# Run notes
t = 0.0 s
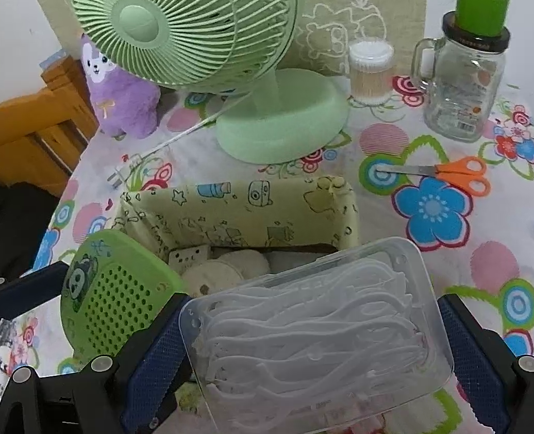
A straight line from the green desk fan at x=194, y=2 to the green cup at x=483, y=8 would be 24 centimetres long.
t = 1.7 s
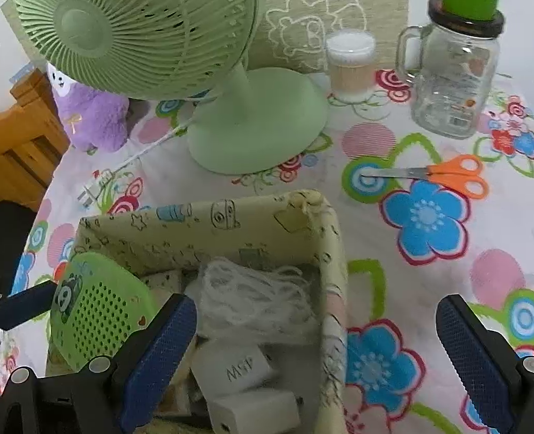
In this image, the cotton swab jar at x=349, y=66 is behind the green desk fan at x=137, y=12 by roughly 17 centimetres.
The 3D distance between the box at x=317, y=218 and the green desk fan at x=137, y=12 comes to 16 centimetres.
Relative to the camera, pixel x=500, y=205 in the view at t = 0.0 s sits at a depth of 26 centimetres.
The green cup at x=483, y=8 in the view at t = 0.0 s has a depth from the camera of 18 centimetres.
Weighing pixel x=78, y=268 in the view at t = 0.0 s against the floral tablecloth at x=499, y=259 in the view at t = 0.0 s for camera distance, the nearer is pixel x=78, y=268 in the view at t = 0.0 s.
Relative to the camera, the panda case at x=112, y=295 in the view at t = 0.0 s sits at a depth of 14 centimetres.
